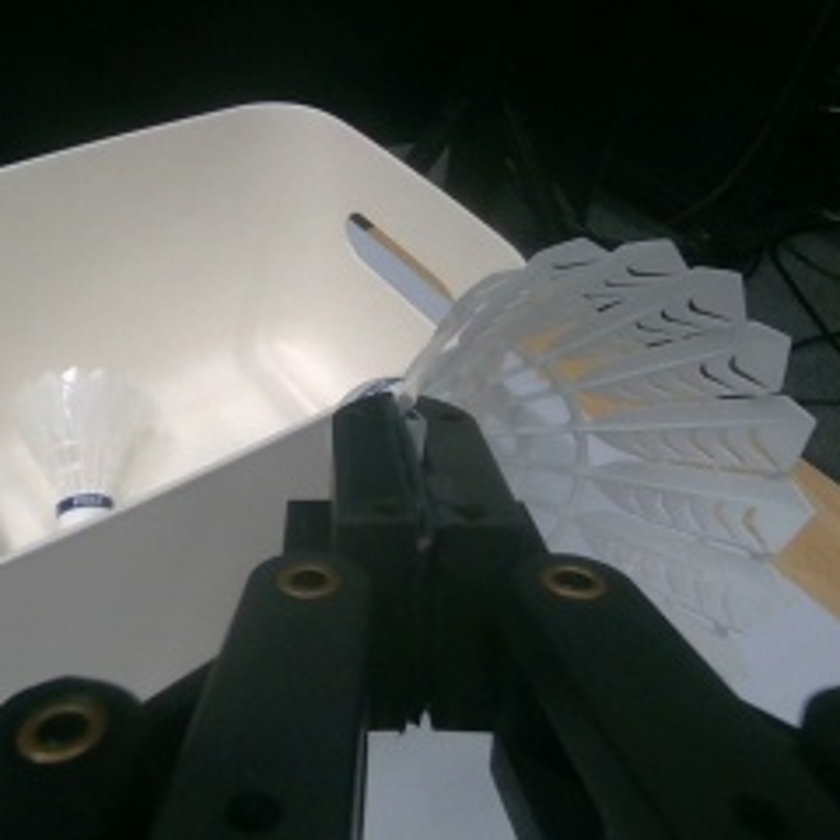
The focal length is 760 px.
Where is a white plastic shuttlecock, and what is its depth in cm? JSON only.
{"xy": [614, 372], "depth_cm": 16.0}
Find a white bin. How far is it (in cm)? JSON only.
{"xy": [145, 253], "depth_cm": 37.6}
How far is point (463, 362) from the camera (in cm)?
16.2
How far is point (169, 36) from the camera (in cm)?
123.9
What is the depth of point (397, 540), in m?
0.081
